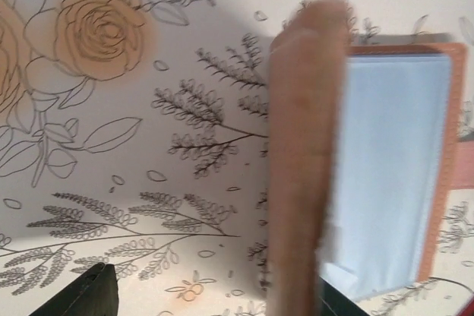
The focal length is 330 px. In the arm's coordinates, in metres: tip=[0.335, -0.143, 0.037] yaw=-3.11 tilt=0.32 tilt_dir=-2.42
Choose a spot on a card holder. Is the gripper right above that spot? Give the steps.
Card holder: pixel (403, 159)
Going straight down, the gripper lands at: (182, 238)
Offset right in the image ≈ 0.088 m
Offset up in the image ≈ 0.025 m
Image right, in the arm's axes = (cos(yaw), sin(yaw)) = (cos(-3.11), sin(-3.11)) = (-1.000, -0.032)
Image up, in the arm's axes = (-sin(yaw), cos(yaw)) = (0.032, -1.000)
Move = offset right * image right + offset up * image up = 0.088 * (-1.000, -0.032) + 0.025 * (0.032, -1.000) = (-0.087, -0.028) m
New position = tip + move = (0.335, -0.143) + (-0.087, -0.028) = (0.248, -0.171) m
Distance to move = sqrt((-0.087)^2 + (-0.028)^2) = 0.091 m
Lined up (within 0.02 m)? 0.091 >= 0.02, so no
